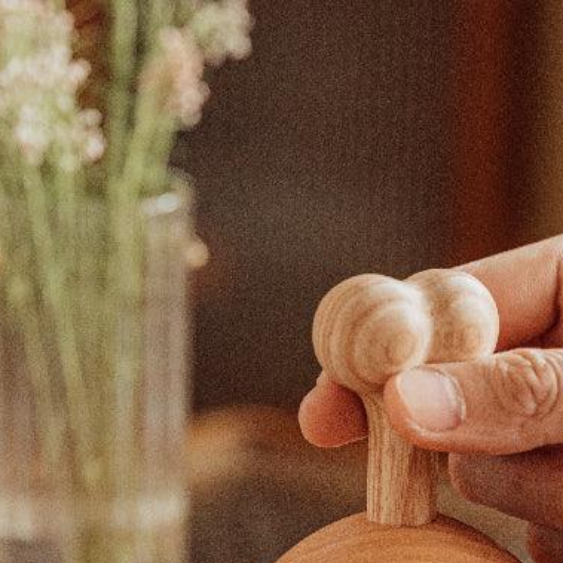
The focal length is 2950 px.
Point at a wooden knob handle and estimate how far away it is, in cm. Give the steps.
Pixel: (392, 346)
Opposite edges: (386, 522), (410, 278)
Apparent span = √((410 - 386)² + (522 - 278)²) = 245 px
True span ≈ 5.5 cm
Distance = focal length × true span / apparent span = 2950 × 5.5 / 245 = 66.2 cm
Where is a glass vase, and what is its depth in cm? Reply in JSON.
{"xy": [75, 459], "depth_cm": 90.1}
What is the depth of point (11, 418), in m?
0.906
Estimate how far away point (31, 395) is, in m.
0.902
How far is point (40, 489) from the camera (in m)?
0.908
